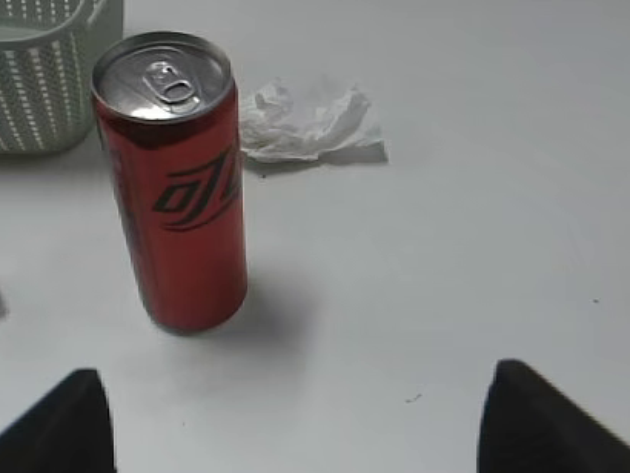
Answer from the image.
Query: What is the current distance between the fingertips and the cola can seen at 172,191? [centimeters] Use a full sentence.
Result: From the end effector fingertips to the cola can seen at 172,191 it is 19.6 cm.
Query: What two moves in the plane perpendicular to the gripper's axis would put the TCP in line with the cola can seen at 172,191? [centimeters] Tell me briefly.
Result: Shift 4.8 cm left and 2.2 cm down.
